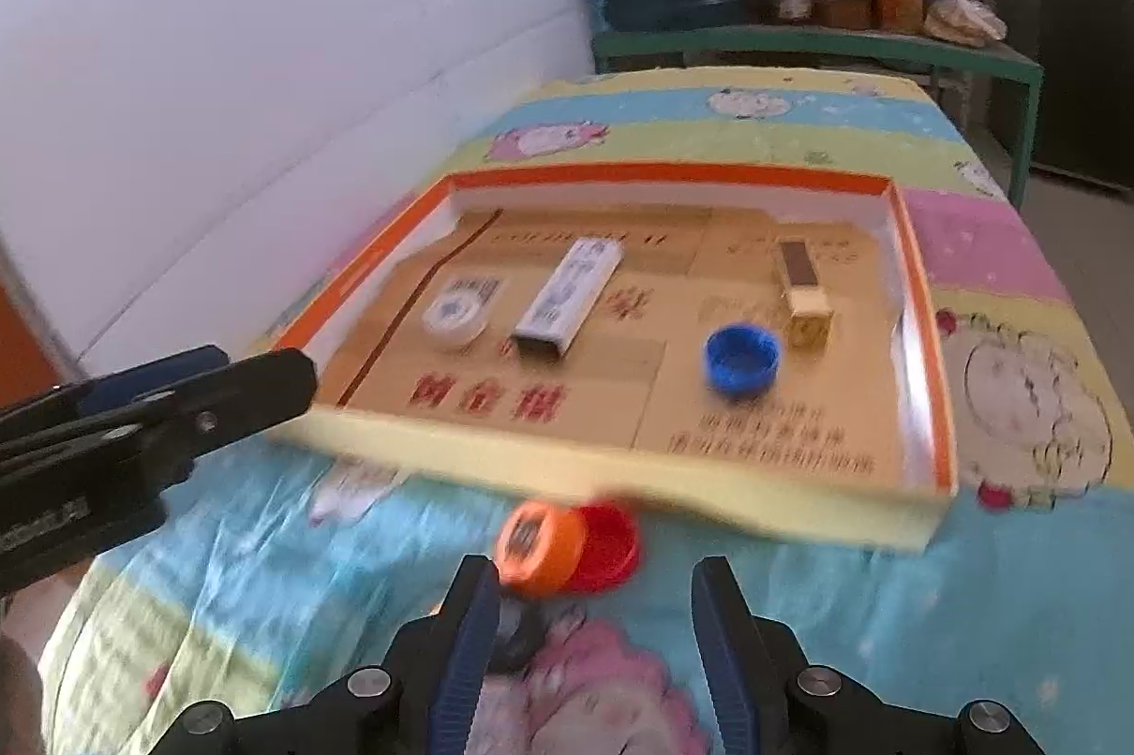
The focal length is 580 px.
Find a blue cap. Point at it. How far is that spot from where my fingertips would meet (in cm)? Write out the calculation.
Where the fingertips would meet: at (604, 580), depth ≈ 12.9 cm
Blue cap: at (742, 357), depth ≈ 23.7 cm
Forward = object depth − fingertip depth = 23.7 − 12.9 = 10.8 cm
Right of the fingertips ≈ 5.9 cm
Down from the fingertips ≈ -6.3 cm
Straight-line distance = √(forward² + right² + down²) = √(10.8² + 5.9² + (-6.3)²) = 13.8 cm
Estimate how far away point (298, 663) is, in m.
0.17
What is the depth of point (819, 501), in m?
0.16
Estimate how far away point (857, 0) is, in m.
0.74
